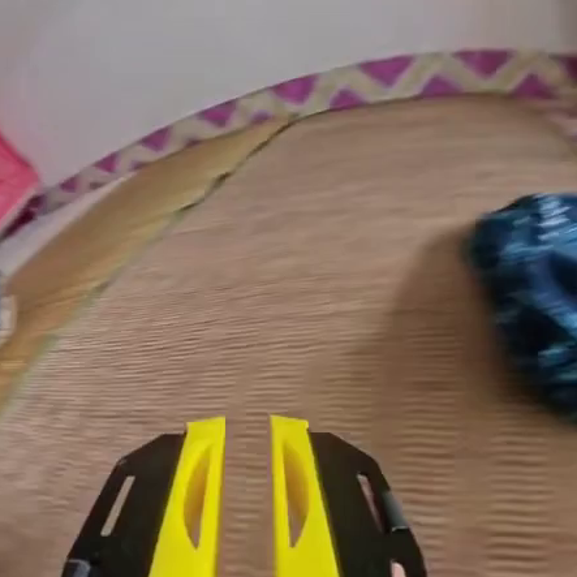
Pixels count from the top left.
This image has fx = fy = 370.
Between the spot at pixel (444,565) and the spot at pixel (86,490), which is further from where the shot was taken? The spot at pixel (86,490) is deeper.
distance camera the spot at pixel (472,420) It's about 0.304 metres away.
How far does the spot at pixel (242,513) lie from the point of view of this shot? Depth: 0.276 metres.
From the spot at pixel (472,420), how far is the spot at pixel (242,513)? Close to 0.227 metres.
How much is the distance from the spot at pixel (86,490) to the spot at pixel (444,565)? It comes to 0.380 metres.
